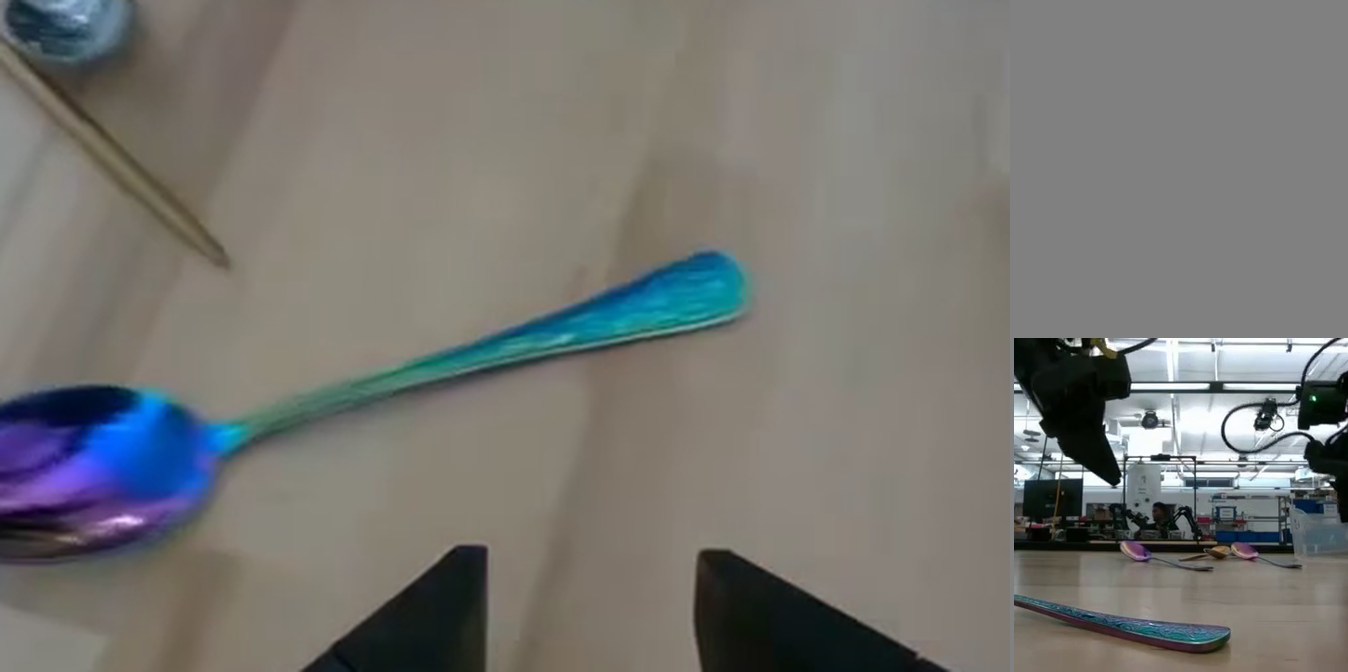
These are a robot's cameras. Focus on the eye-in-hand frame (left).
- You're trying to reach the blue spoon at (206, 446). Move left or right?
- Left.
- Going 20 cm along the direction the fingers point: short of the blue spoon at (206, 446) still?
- nope
